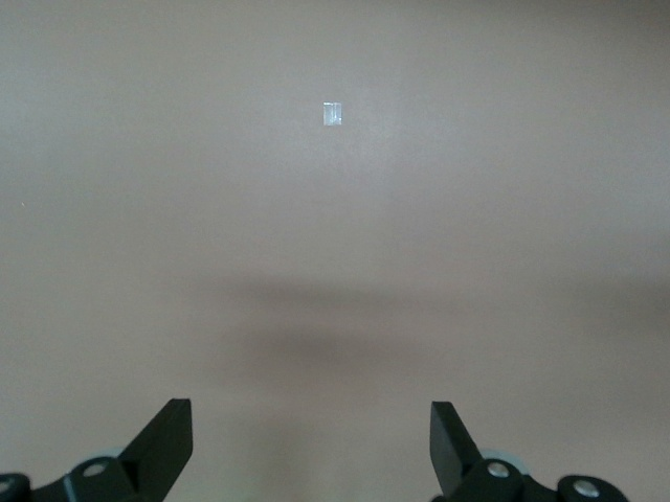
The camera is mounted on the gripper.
point-to-point distance point column 514, row 101–point column 195, row 347 (meters) = 0.586
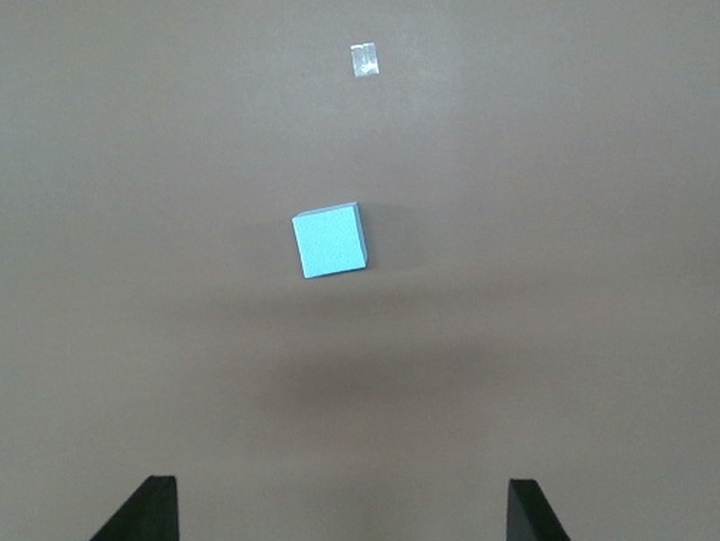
point-to-point distance point column 613, row 512–point column 253, row 86 (meters) = 0.632
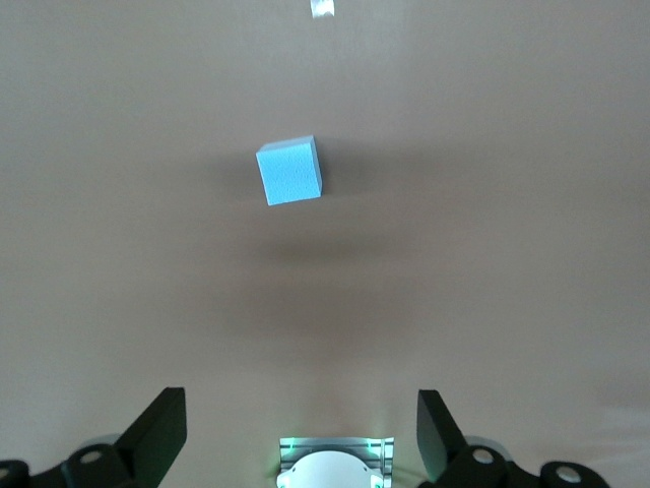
point-to-point distance point column 634, row 60–point column 320, row 107 (meters) = 0.346
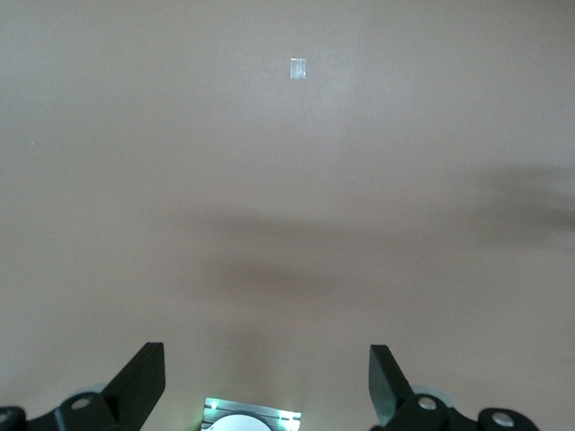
point-to-point distance point column 89, row 232–point column 305, row 162 (meters) = 0.416
